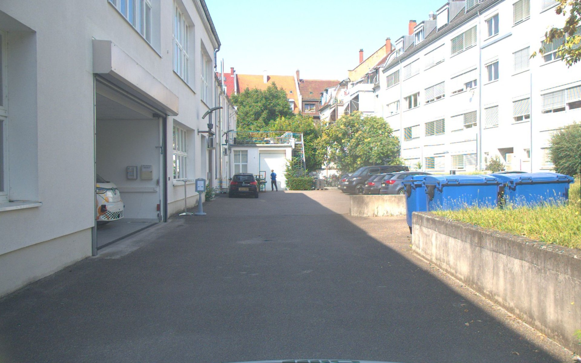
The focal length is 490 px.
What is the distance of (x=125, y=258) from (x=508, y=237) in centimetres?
679

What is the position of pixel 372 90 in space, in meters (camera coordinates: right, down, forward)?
(9.46, -10.22, 59.58)

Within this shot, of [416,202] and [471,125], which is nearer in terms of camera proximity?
[416,202]

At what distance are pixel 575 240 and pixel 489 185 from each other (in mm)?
4390

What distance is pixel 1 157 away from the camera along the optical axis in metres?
6.82

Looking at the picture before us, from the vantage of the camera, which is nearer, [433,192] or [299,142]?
[433,192]

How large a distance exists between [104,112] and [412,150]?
131 ft

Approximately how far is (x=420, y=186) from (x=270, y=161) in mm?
35094

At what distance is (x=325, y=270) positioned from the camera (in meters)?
7.71

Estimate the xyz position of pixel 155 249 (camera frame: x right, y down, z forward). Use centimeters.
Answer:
(-301, 145, 1052)

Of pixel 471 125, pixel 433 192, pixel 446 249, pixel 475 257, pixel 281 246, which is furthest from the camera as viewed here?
pixel 471 125

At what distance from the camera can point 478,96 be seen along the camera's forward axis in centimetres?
3645

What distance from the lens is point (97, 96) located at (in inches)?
399

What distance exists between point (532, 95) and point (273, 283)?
2841cm

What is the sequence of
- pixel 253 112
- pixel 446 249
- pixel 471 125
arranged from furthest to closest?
pixel 253 112, pixel 471 125, pixel 446 249

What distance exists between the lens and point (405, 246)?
9782mm

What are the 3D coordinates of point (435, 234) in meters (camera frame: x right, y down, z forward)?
(2.27, 0.87, 7.89)

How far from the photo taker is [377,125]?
52.3 metres

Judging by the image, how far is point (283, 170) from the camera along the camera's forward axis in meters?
45.5

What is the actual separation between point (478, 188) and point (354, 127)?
42.6 m

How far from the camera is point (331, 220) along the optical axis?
1513cm

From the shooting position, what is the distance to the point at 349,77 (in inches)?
2779

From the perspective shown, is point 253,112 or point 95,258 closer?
point 95,258
